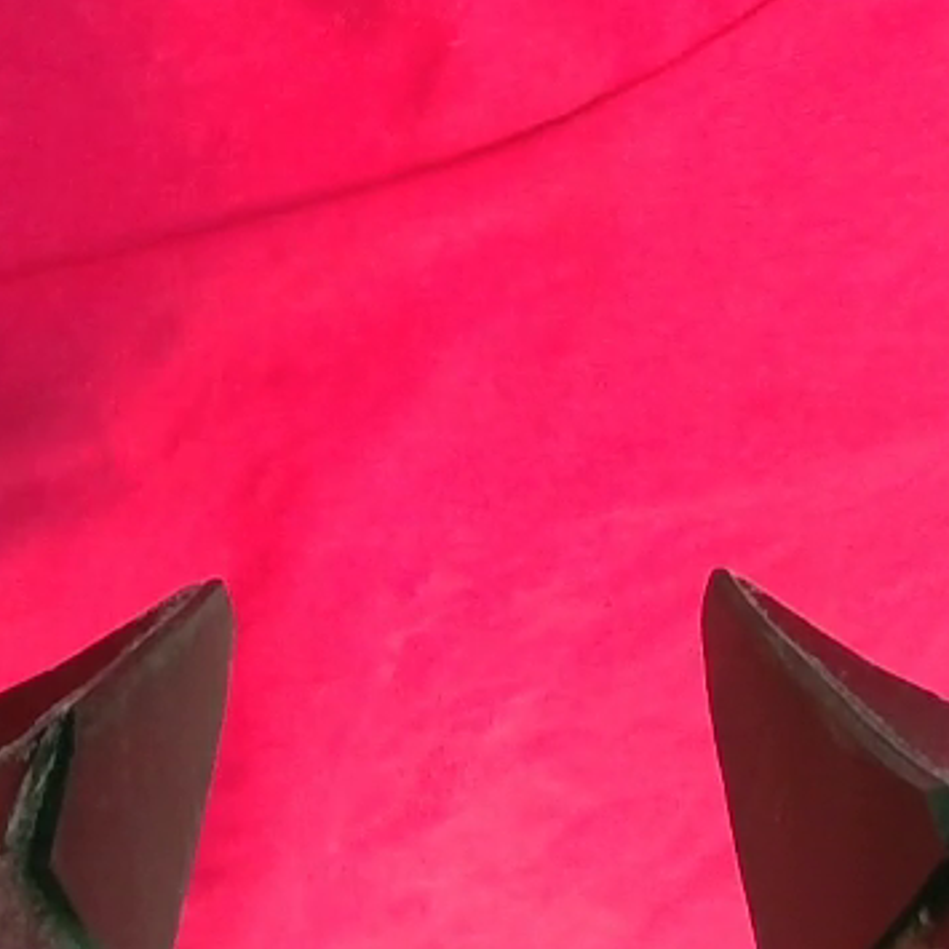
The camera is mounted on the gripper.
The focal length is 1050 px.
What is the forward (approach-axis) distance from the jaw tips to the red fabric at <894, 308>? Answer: 3.9 inches
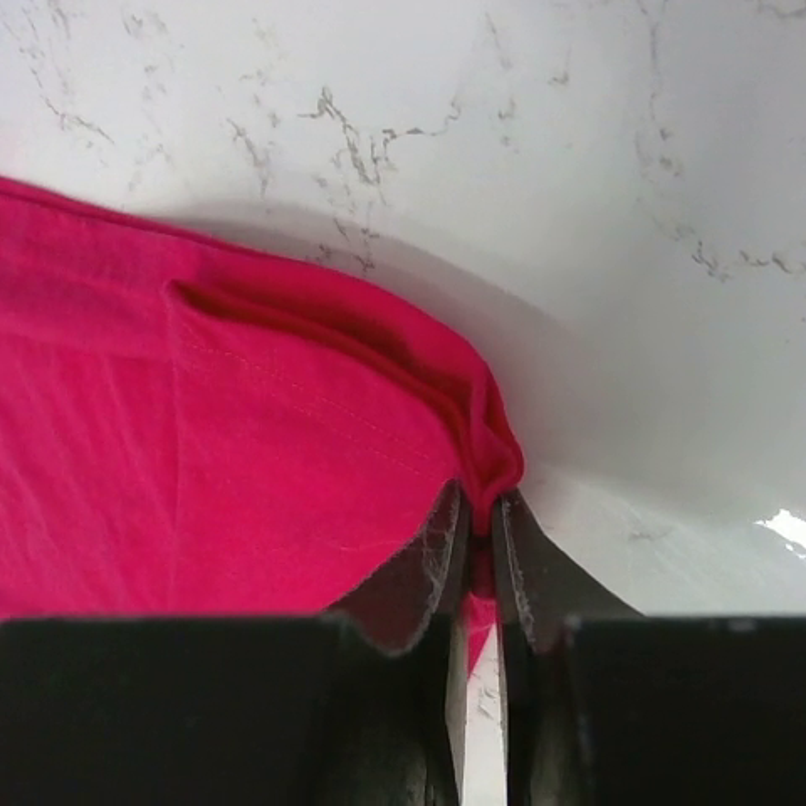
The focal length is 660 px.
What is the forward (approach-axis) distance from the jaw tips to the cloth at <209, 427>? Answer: 1.7 inches
